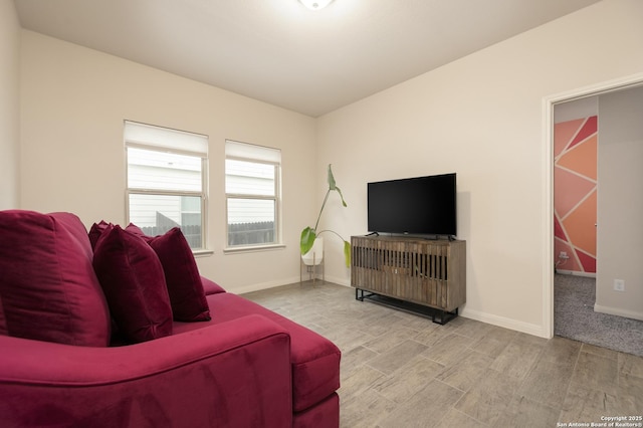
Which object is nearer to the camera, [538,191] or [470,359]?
[470,359]

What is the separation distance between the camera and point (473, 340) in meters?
2.40

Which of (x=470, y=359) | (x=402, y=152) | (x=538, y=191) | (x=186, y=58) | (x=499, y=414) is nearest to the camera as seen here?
(x=499, y=414)

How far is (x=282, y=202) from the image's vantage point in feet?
14.1

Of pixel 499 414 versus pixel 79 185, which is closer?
pixel 499 414

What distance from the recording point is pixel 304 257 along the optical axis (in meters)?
4.18

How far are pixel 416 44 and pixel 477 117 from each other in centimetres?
94

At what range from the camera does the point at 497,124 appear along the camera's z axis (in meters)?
2.72

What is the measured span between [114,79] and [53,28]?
0.54 m

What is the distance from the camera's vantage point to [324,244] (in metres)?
4.57

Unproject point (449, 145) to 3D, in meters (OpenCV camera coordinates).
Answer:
(1.40, -0.75, 3.07)

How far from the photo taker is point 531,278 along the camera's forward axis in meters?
2.53

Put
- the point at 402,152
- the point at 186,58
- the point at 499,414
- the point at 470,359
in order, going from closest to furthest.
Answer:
1. the point at 499,414
2. the point at 470,359
3. the point at 186,58
4. the point at 402,152

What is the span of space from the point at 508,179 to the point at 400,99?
5.27 ft

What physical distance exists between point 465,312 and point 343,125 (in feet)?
9.77

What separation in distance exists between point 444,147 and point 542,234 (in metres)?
1.26

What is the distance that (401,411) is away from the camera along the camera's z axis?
153 cm

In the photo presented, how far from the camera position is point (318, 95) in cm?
388

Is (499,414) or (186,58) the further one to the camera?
(186,58)

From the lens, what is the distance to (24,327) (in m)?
0.74

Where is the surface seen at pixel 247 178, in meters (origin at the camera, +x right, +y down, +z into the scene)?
(-1.05, -0.51, 4.02)

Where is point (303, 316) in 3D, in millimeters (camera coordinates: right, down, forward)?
(-184, 1078, 2953)

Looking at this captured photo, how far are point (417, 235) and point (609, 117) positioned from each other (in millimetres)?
2247
